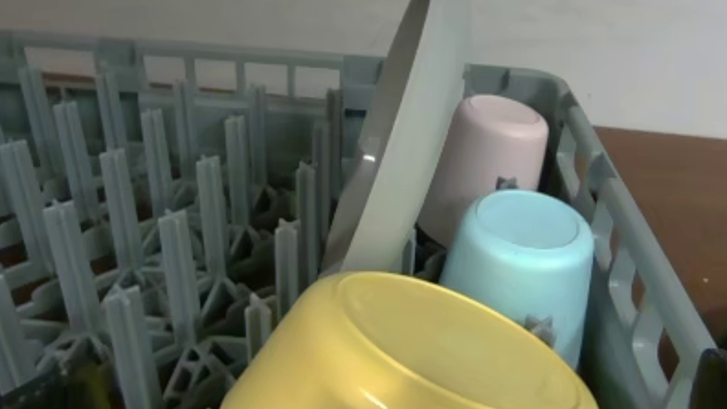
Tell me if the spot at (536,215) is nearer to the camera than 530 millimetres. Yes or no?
Yes

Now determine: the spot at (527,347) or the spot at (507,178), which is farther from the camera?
The spot at (507,178)

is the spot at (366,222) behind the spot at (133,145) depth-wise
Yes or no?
No

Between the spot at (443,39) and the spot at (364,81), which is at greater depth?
The spot at (364,81)

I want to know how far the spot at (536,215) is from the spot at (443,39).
86 millimetres

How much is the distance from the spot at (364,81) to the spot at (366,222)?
256 millimetres

